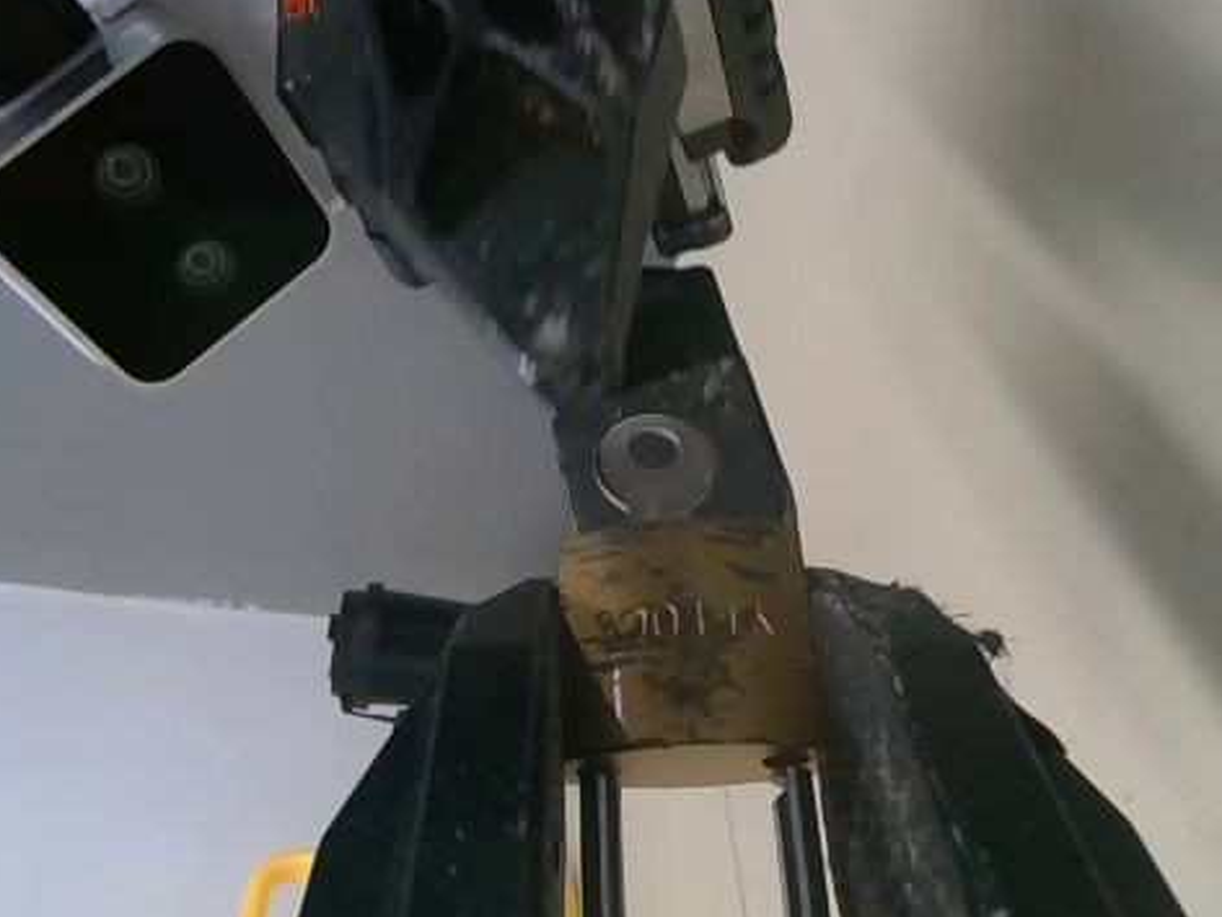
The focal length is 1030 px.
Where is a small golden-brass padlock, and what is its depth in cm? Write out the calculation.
Pixel: (684, 607)
Edge pixels: (686, 518), (698, 782)
Span in the image = √((698 - 686)² + (782 - 518)²) = 264 px
Actual span ≈ 2.5 cm
Depth = focal length × actual span / span in the image = 1030 × 2.5 / 264 = 9.8 cm
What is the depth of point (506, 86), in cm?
9.2
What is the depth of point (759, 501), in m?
0.111
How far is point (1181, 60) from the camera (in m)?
0.212
